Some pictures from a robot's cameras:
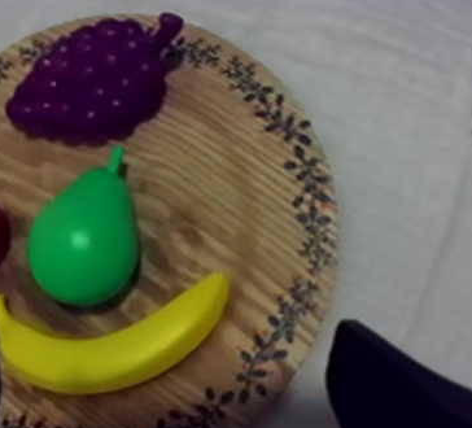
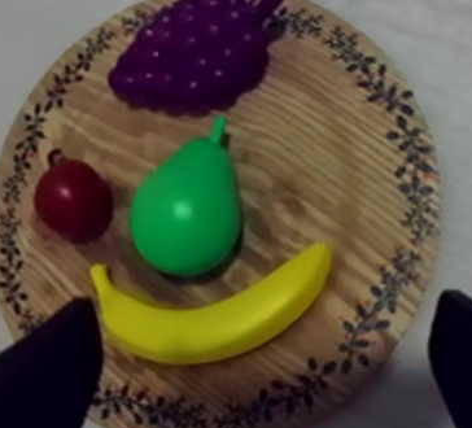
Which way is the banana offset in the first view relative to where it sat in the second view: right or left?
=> left
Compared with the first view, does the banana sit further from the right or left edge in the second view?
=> left
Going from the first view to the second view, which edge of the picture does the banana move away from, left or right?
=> left
